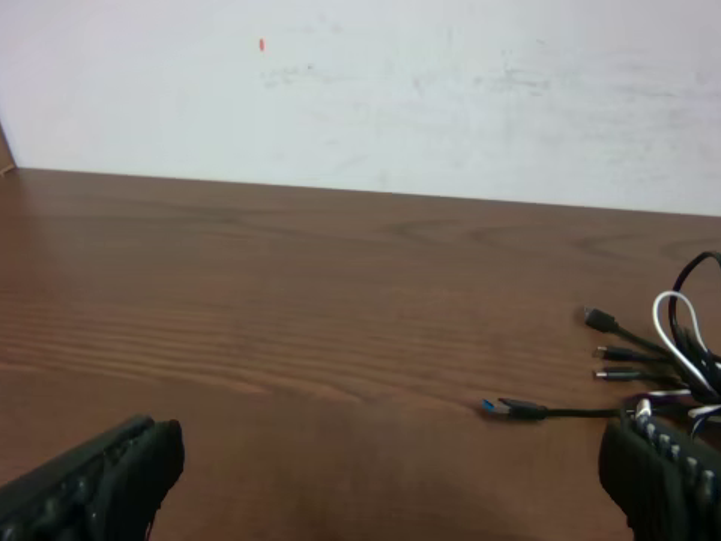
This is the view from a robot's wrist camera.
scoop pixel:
Not found
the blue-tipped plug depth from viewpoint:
12.2 in
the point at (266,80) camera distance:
22.5 in
